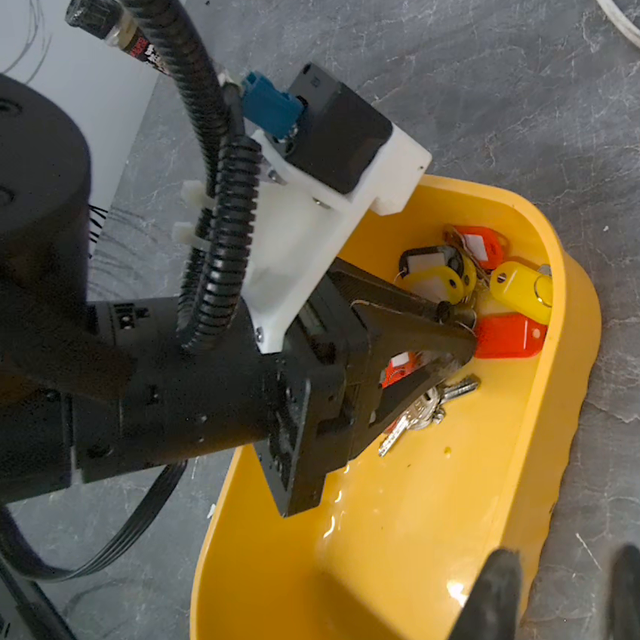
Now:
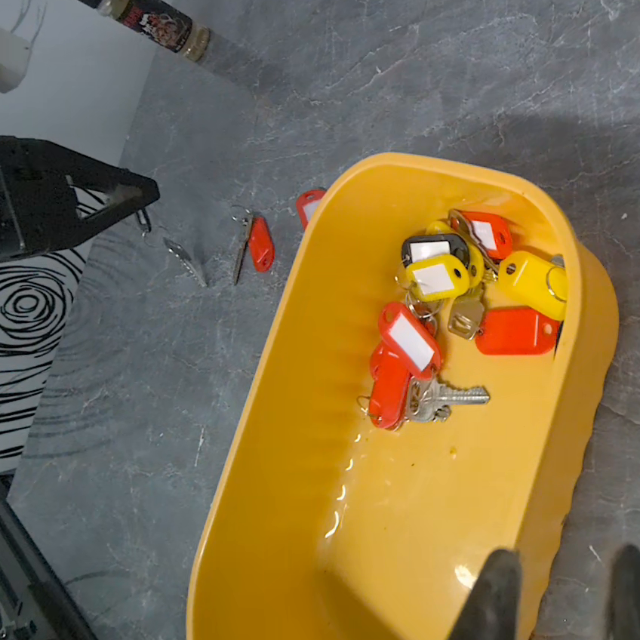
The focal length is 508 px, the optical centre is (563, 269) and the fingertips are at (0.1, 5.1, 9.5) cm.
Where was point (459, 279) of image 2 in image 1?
[453, 289]
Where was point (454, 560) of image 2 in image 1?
[447, 553]
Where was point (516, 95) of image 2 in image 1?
[506, 120]
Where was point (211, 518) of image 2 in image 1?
[212, 528]
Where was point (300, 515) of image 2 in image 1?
[298, 519]
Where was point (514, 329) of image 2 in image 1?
[504, 334]
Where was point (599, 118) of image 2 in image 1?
[582, 140]
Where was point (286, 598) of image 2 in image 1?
[284, 600]
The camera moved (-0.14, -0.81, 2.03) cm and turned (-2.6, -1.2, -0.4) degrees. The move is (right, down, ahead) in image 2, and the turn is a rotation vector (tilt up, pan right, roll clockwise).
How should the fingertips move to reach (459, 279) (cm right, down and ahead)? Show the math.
In image 1: (453, 289)
Lens distortion: small, but non-square pixels can throw off triangulation
Estimated depth ≈ 26.2 cm
Right of the camera = (x - centre x) * depth / focal length = (459 - 563) * 26.2 / 508 = -5.4 cm
Down from the camera = (y - centre y) * depth / focal length = (279 - 269) * 26.2 / 508 = 0.5 cm
Offset = (right, down, depth) - fingertips = (-5.4, 0.5, 26.2) - (0.1, 5.1, 9.5) = (-5.5, -4.6, 16.7) cm
Between the fingers? no
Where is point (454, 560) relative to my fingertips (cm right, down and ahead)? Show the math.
In image 1: (447, 553)
Lens distortion: small
Corrected for the turn = (447, 553) rotated by (2.6, 1.2, 0.4) degrees = (459, 522)
Disparity in y = 522 - 560 = -38 px
Pixels from centre = 522 - 269 = 253 px
Depth = (focal length * move down - pixels from centre * move ahead) / disparity = (508 * (-0.81) - 253 * 2.03) / (-38) = (-411.48 - 513.59) / (-38) = -925.07 / (-38) = 24.3 cm
Right of the camera ≈ -5.2 cm
Down from the camera ≈ 13.0 cm
Offset = (right, down, depth) - fingertips = (-5.2, 13.0, 24.3) - (0.1, 5.1, 9.5) = (-5.3, 7.9, 14.8) cm
Between the fingers? no
